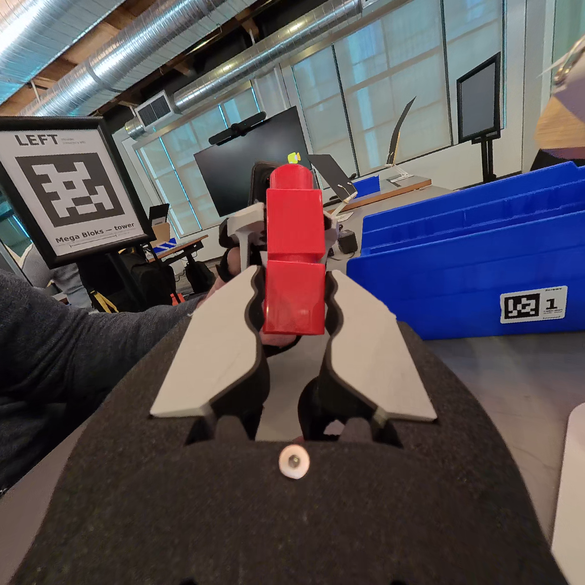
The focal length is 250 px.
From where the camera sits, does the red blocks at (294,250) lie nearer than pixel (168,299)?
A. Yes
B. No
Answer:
A
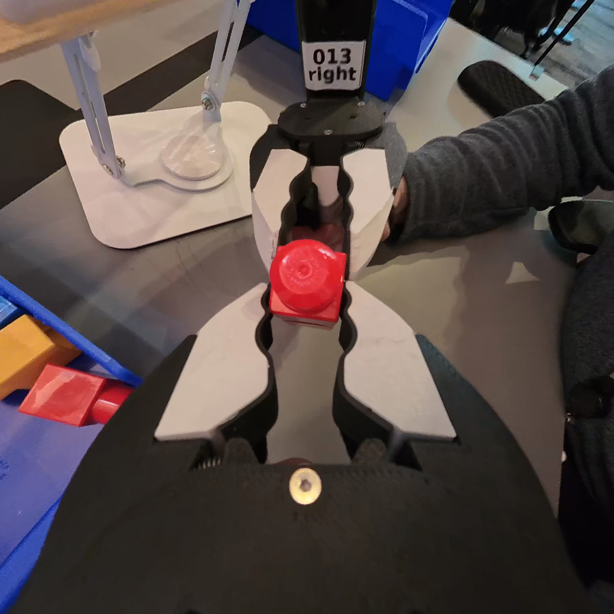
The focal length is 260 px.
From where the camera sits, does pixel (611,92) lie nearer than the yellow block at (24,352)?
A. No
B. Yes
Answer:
A
